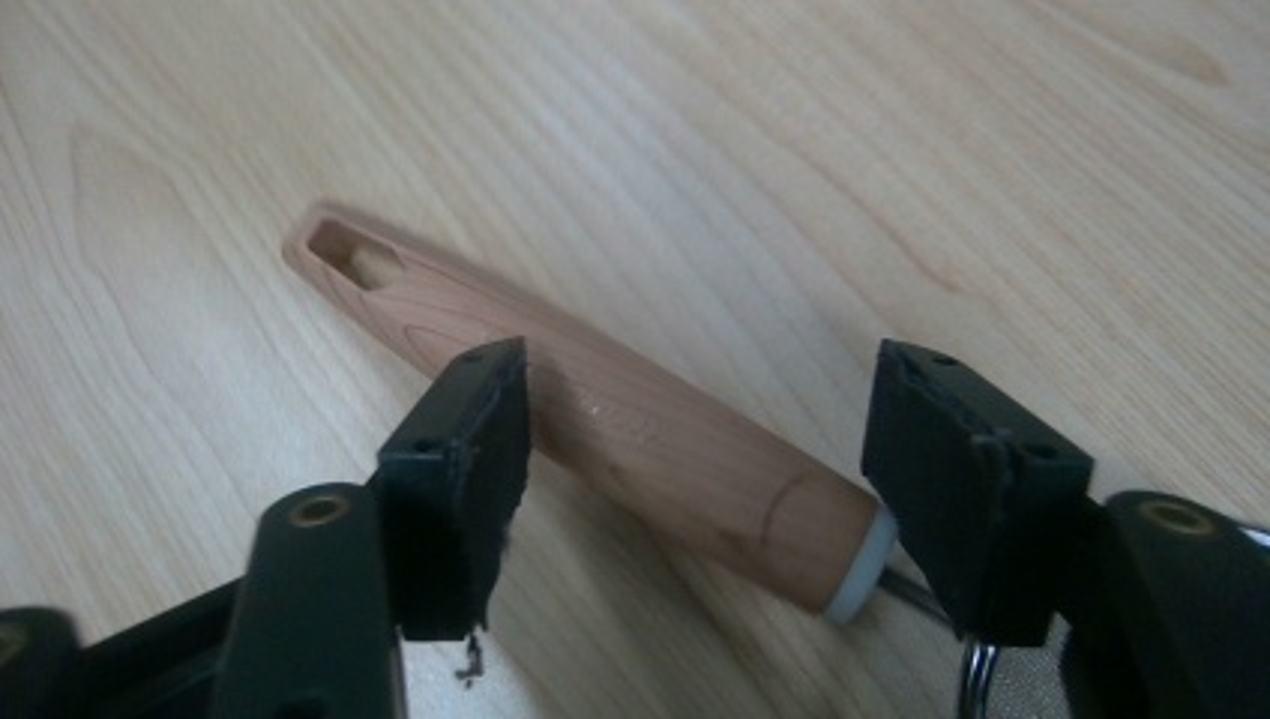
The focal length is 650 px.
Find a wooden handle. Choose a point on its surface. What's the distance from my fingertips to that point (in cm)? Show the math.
Where the fingertips would meet: pixel (685, 397), depth ≈ 11.2 cm
Wooden handle: pixel (699, 471), depth ≈ 11.2 cm
Forward = object depth − fingertip depth = 11.2 − 11.2 = 0.0 cm
Right of the fingertips ≈ 0.2 cm
Down from the fingertips ≈ 1.3 cm
Distance = √(forward² + right² + down²) = √(0.0² + 0.2² + 1.3²) = 1.3 cm
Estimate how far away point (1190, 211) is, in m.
0.149
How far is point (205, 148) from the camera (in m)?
0.145
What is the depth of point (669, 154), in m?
0.149
